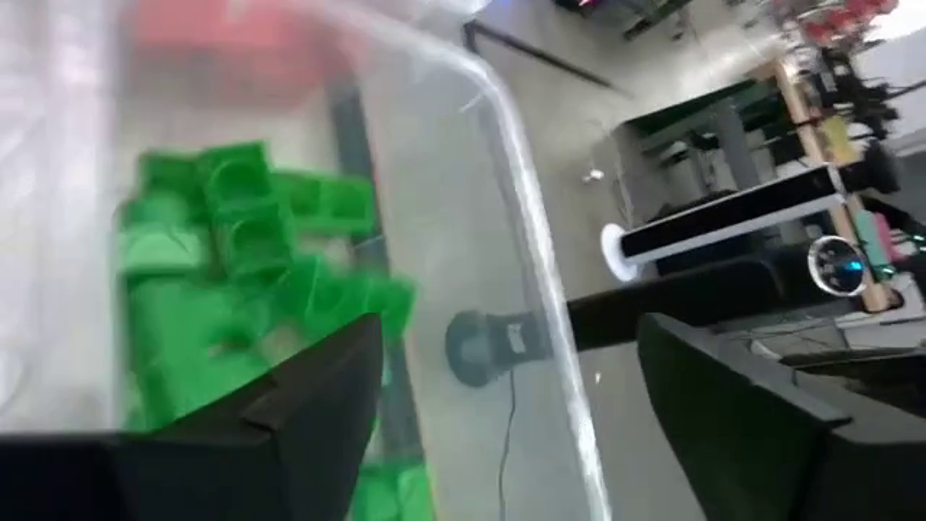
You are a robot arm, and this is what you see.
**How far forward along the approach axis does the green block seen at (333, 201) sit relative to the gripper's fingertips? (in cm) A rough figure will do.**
19 centimeters or so.

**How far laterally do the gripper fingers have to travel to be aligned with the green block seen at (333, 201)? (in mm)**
I'd say 91 millimeters left.

